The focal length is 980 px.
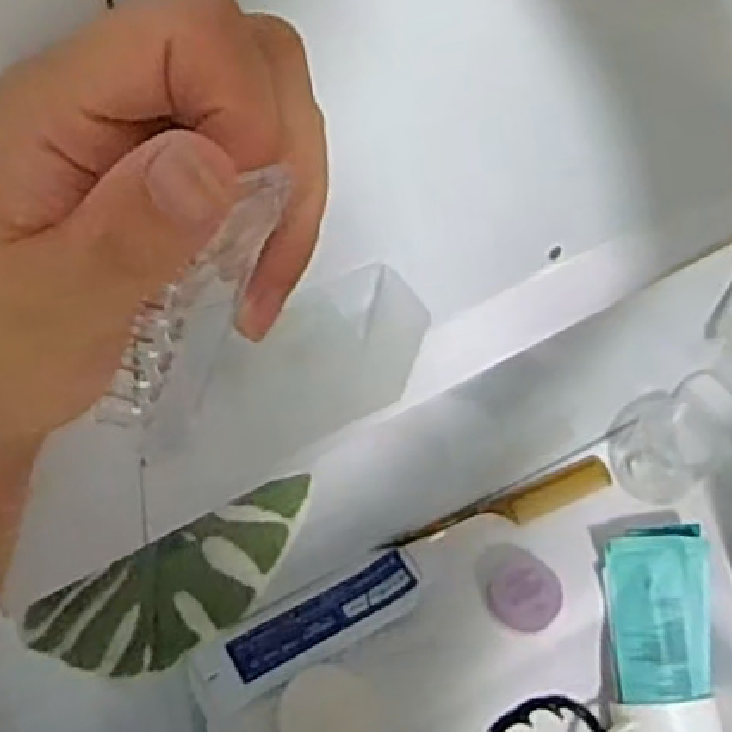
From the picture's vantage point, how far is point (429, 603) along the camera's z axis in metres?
0.75

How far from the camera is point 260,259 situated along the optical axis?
0.18m

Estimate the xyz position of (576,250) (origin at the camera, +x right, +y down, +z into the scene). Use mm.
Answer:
(89, -50, 430)

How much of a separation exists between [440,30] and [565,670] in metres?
0.67

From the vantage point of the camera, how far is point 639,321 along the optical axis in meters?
0.85

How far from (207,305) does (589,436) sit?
0.60 m

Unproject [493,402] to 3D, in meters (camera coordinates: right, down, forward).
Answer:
(0.104, 0.029, 0.836)

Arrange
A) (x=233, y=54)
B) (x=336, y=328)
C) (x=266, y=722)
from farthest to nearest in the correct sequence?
1. (x=266, y=722)
2. (x=336, y=328)
3. (x=233, y=54)

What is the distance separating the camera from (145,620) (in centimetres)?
54.8

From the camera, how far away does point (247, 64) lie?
16.4 cm

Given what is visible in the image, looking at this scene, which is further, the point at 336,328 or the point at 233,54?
the point at 336,328

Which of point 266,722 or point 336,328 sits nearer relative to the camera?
point 336,328

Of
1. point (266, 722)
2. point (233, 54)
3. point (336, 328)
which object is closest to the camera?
point (233, 54)

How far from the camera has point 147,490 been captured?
13.99 inches

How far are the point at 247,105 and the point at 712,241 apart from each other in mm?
407

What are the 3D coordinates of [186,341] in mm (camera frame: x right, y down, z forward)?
(-59, -8, 318)

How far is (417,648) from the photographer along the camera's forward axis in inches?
28.86

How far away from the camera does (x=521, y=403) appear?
83.8 centimetres

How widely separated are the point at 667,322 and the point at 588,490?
156mm

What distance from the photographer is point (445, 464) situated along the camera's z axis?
82.5 centimetres

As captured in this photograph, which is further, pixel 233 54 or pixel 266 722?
pixel 266 722

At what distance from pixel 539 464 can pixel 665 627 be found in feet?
0.53

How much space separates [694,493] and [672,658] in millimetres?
143
